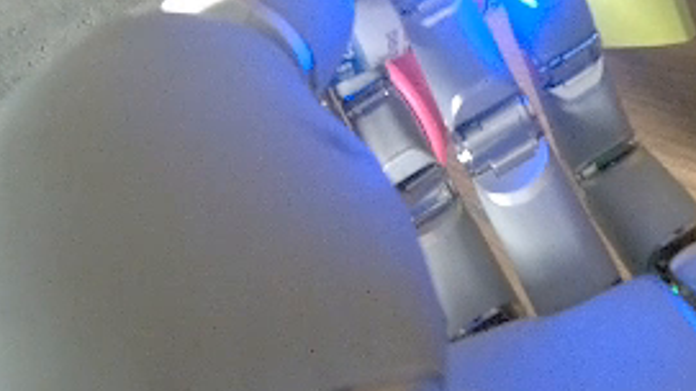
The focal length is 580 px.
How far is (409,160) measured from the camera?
13.9 cm

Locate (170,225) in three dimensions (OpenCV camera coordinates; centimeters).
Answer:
(-1.4, 0.2, 5.5)

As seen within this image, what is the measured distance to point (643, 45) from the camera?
169 mm

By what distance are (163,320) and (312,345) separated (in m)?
0.012

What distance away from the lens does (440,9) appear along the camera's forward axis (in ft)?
0.386

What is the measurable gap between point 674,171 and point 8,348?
20.4cm

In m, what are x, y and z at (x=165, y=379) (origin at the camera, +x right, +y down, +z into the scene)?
(-0.013, 0.013, 0.049)

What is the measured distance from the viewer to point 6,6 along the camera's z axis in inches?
34.39

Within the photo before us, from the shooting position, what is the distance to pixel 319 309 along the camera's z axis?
0.054 m

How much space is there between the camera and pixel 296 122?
0.217 ft

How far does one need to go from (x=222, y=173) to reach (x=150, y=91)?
0.038ft

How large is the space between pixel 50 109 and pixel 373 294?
0.034 meters

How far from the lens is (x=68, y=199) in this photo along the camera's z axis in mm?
55

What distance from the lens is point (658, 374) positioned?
0.189ft

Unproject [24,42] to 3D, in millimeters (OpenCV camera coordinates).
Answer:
(-416, -191, 891)

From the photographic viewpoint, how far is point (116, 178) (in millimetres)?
56

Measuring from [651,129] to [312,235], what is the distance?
0.579 ft
